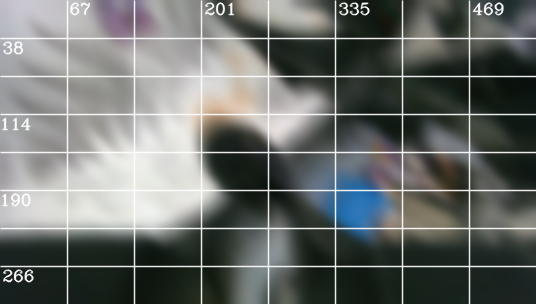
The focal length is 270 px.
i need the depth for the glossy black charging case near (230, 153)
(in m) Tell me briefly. 0.129 meters or so.
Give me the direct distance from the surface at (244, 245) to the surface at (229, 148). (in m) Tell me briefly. The distance is about 0.315 meters.
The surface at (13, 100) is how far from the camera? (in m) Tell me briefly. 0.139 meters from the camera.
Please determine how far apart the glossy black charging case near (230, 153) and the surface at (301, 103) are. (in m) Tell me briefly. That's roughly 0.260 meters.
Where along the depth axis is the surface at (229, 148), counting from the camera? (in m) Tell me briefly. That's 0.129 meters.
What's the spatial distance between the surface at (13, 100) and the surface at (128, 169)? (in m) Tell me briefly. Best guess: 0.082 meters.
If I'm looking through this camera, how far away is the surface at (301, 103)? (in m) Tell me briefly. I'd say 0.372 meters.
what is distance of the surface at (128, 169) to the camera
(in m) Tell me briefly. About 0.206 meters.
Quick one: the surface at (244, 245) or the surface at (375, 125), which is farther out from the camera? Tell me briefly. I think the surface at (375, 125).
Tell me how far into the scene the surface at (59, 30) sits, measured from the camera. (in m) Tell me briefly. The camera is 0.141 meters from the surface at (59, 30).
